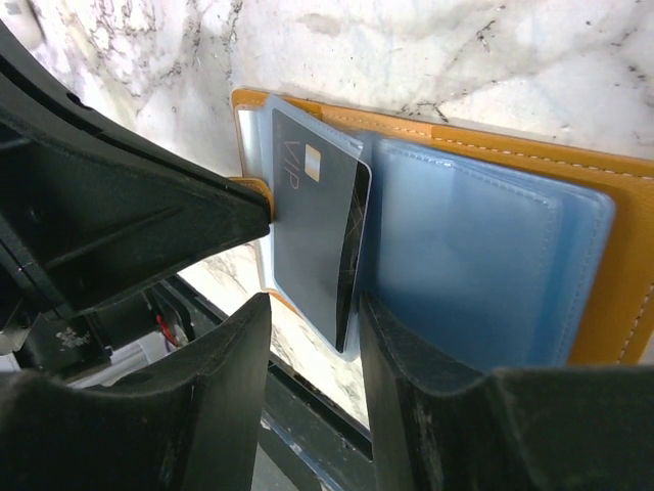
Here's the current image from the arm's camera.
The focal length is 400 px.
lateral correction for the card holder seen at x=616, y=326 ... right
